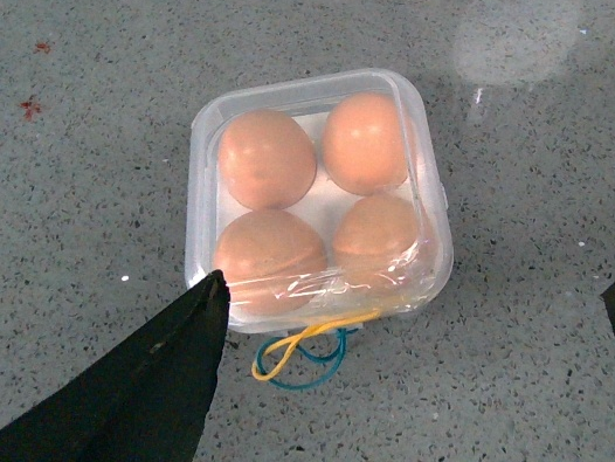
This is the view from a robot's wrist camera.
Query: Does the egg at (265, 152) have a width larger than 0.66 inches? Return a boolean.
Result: True
